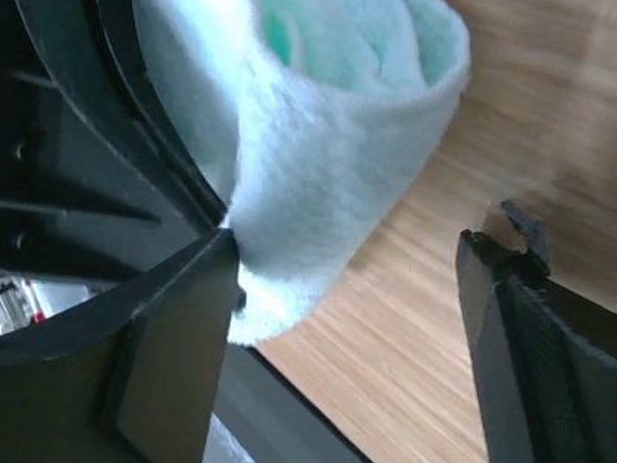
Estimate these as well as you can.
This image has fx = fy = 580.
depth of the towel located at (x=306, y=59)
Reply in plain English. The camera is 12.6 cm from the towel located at (x=306, y=59).
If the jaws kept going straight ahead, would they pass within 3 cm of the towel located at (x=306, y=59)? no
